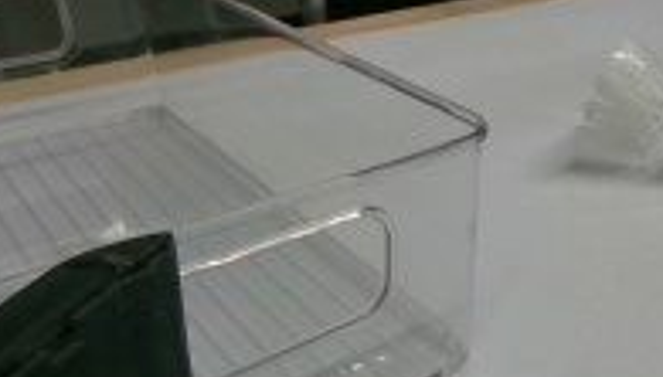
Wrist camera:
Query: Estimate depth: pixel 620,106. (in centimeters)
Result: Around 30.9 cm
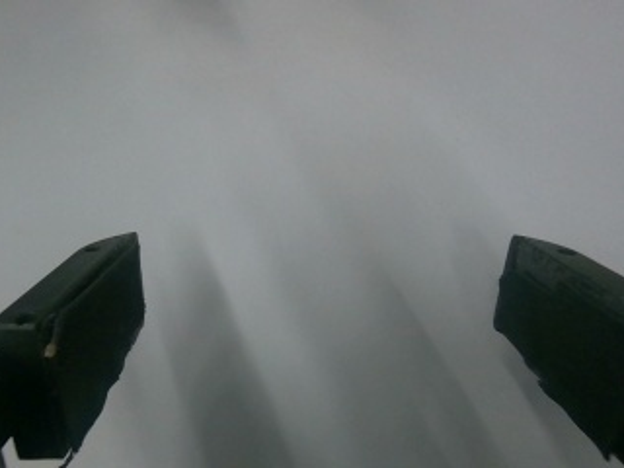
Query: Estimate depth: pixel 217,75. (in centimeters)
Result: Around 16.9 cm
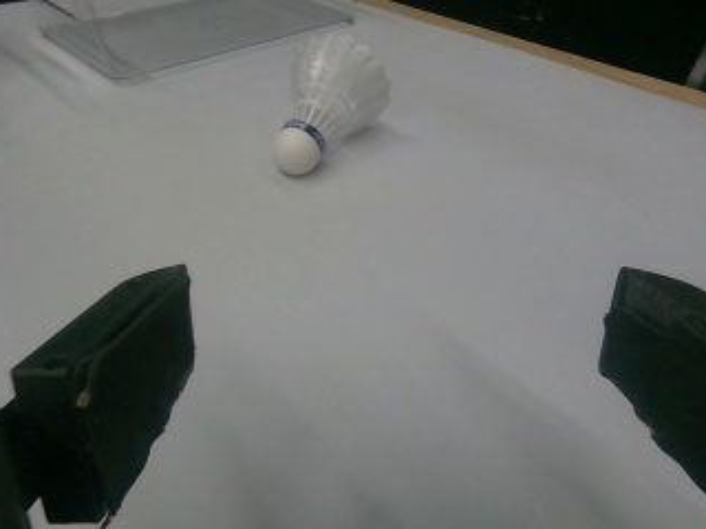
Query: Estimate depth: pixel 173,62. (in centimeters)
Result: Around 37.7 cm
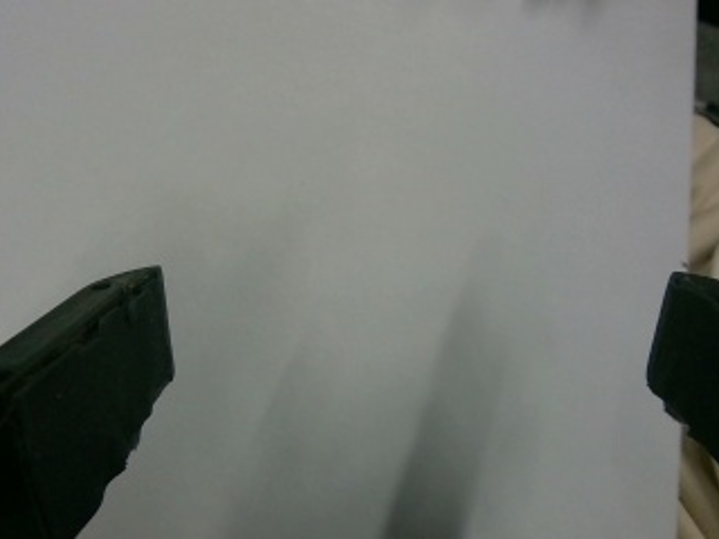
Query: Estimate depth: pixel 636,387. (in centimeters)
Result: Around 15.4 cm
